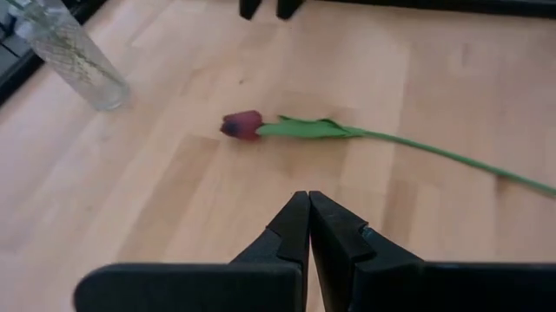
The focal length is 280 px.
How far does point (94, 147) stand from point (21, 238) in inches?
4.69

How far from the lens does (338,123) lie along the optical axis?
320mm

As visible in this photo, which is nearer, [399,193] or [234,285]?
[234,285]

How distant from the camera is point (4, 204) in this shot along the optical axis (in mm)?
319

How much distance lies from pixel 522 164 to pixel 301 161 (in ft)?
0.706

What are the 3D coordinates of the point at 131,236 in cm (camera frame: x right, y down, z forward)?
(-15.0, 7.8, 28.2)

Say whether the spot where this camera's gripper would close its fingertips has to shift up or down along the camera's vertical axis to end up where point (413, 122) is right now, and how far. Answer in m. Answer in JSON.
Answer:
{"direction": "up", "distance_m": 0.059}

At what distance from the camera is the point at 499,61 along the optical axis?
0.338 metres

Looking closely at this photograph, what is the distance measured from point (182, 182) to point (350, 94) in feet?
0.720

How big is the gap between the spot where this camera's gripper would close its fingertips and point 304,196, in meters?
0.013

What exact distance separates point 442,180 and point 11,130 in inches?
21.17

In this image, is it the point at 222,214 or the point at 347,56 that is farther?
the point at 347,56

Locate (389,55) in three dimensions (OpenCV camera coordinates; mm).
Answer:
(142, -135, 365)

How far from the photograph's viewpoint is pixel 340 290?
0.221 feet

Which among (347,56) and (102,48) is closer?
(347,56)

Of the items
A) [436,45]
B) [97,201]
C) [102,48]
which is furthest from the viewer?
[102,48]

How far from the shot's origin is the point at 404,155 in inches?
11.43

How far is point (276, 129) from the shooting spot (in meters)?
0.293

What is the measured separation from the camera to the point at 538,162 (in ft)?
0.883

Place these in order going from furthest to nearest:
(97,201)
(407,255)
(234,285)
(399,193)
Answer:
(97,201) → (399,193) → (407,255) → (234,285)

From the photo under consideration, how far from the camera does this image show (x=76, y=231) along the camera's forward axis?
291 mm

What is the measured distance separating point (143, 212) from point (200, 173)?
0.070 m

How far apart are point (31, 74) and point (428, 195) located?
576 millimetres

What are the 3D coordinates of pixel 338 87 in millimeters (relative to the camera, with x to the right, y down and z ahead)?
(72, -89, 348)

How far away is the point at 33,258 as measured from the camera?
0.282 m

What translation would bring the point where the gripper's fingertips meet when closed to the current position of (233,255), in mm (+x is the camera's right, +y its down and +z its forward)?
(-54, 71, 151)

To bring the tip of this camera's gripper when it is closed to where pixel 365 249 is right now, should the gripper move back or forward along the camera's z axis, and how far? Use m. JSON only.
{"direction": "back", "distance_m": 0.047}
